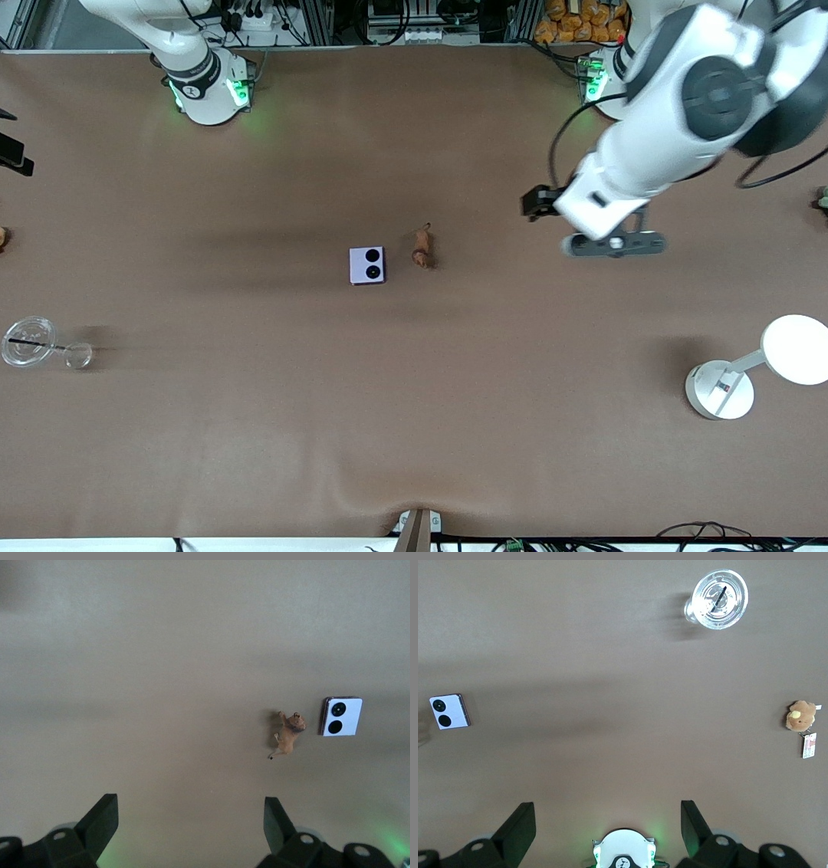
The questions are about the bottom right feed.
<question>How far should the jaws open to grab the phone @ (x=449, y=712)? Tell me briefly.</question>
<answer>0.080 metres</answer>
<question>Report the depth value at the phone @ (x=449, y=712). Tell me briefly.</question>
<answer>The camera is 0.612 metres from the phone @ (x=449, y=712).</answer>
